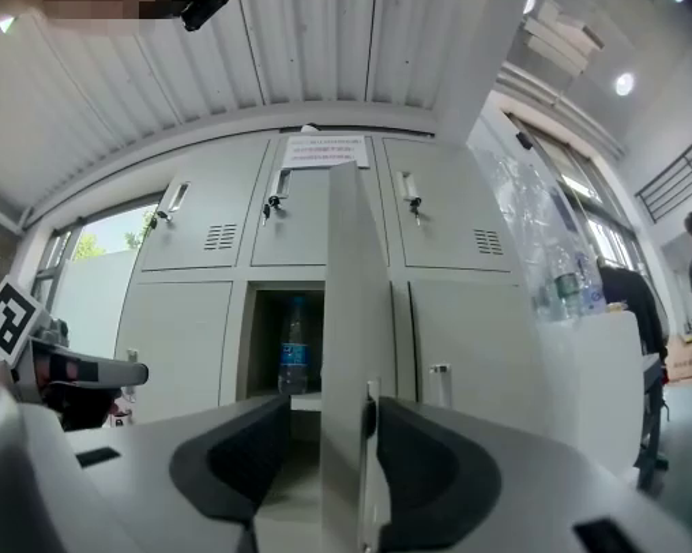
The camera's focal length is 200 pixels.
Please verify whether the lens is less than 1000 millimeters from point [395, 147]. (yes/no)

yes

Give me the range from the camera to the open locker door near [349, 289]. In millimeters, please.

115 millimeters

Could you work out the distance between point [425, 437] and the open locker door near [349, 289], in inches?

3 inches

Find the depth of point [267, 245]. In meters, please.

0.39 meters

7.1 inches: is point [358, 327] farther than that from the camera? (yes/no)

no

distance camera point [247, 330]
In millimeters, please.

331 millimeters

